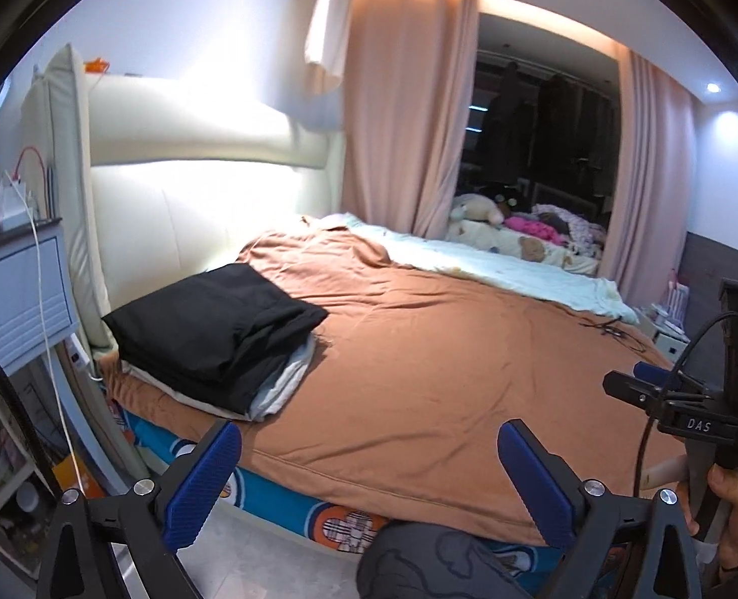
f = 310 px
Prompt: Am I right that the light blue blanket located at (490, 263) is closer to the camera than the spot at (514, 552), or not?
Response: no

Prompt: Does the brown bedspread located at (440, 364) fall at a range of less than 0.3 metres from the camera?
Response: no

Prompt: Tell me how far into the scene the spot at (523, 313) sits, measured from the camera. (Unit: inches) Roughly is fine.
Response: 40 inches

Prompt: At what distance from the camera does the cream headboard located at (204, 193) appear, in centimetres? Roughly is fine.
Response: 79 centimetres

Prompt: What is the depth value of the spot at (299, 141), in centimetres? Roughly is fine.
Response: 137 centimetres

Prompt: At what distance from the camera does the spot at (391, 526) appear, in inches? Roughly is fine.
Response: 14 inches

